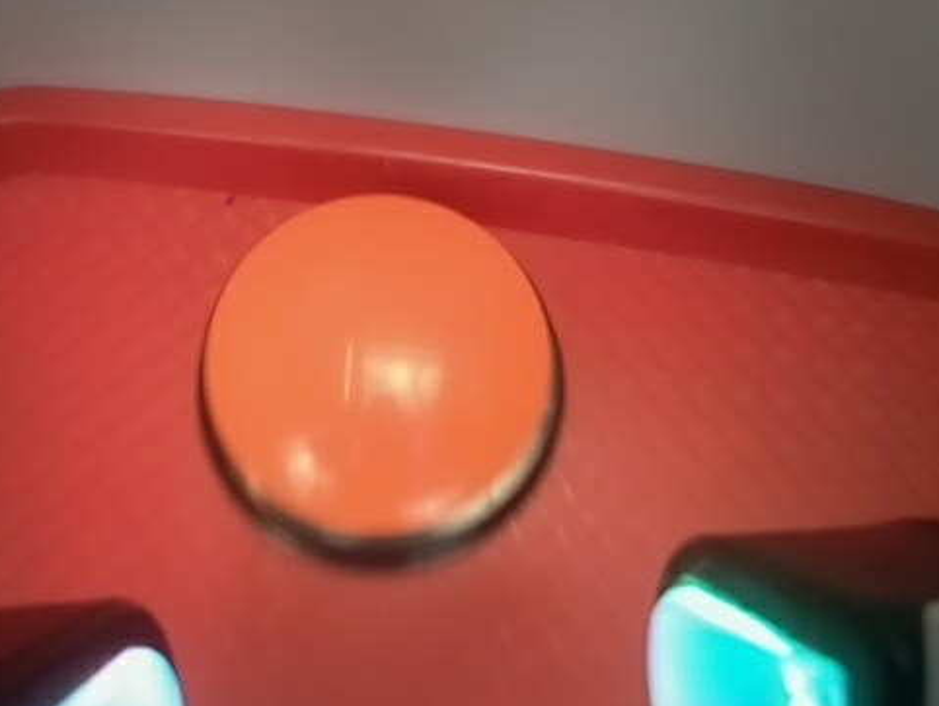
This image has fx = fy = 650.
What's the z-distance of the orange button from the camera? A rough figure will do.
127 mm

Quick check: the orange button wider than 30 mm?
yes

